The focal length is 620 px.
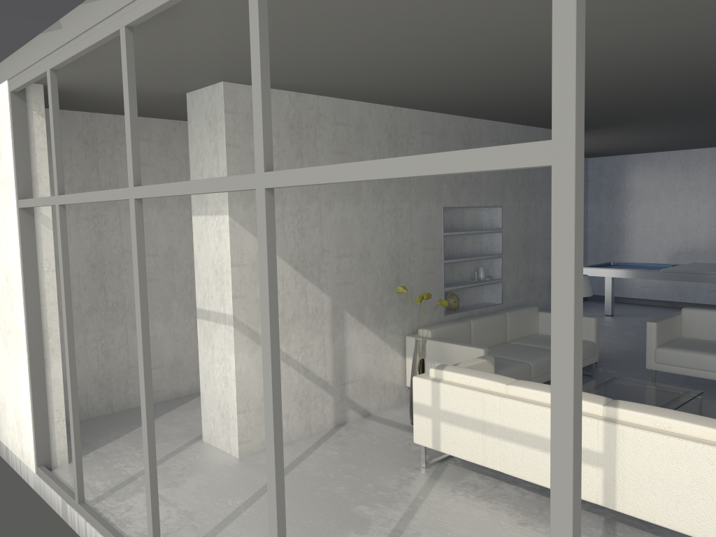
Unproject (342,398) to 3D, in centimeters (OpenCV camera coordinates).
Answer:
(-12, 101, 484)

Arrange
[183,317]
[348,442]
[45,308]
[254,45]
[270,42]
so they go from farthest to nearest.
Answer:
[183,317]
[348,442]
[45,308]
[270,42]
[254,45]

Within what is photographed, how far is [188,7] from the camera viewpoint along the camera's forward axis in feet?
8.41

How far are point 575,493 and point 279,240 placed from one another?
3321 mm

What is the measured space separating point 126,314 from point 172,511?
2.27m

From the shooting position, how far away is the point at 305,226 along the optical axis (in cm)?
451

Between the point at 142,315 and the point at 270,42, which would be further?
the point at 270,42

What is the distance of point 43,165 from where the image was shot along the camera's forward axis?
13.0 feet

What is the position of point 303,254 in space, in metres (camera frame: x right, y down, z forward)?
(-0.40, -0.10, 4.50)

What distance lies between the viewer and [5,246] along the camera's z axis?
412cm

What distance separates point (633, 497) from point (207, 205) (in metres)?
3.08

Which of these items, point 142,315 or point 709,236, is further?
point 709,236

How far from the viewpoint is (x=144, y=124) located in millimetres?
5325

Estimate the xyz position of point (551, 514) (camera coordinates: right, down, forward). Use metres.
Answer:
(0.40, 0.51, 1.27)

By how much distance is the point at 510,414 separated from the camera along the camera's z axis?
3.44 metres

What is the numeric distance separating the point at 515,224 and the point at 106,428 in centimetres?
426

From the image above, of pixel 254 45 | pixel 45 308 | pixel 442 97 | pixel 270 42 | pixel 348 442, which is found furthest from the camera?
pixel 442 97

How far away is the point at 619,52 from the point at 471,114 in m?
2.16

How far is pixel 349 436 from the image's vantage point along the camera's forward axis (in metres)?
4.56

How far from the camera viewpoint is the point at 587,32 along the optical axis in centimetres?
307

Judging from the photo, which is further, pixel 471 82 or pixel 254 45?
pixel 471 82

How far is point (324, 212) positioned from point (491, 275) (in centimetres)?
241

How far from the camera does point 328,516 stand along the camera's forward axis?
3367 millimetres
